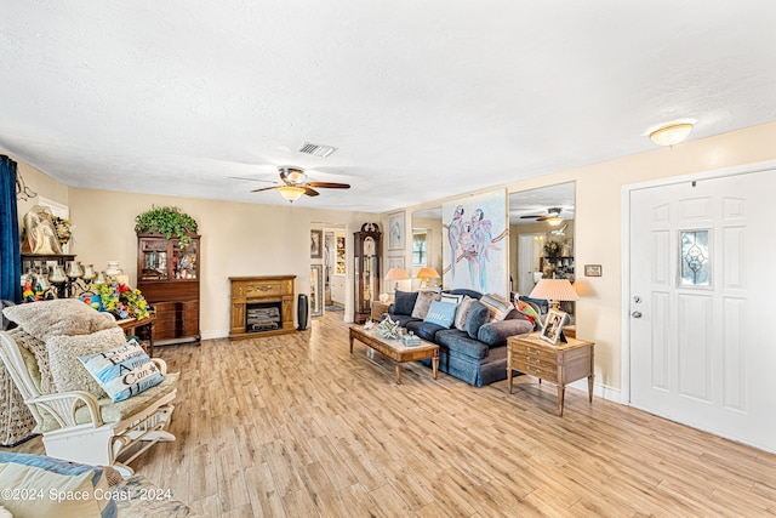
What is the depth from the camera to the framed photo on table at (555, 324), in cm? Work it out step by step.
Edge pixels: (553, 308), (553, 344)
Physical size parallel to the image plane ≈ 36.6 cm
Size in the image = 344 − 308 = 36 px
Focal length ≈ 330 px
Distance from the camera = focal length × physical size ÷ size in the image = 330 × 36.6 ÷ 36 = 335.5 cm
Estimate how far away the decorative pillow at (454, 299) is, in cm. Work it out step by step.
Edge pixels: (440, 298), (463, 300)
Physical size parallel to the image plane ≈ 32.2 cm
Size in the image = √((463 − 440)² + (300 − 298)²) = 23 px
Distance from the camera = focal length × physical size ÷ size in the image = 330 × 32.2 ÷ 23 = 462.0 cm
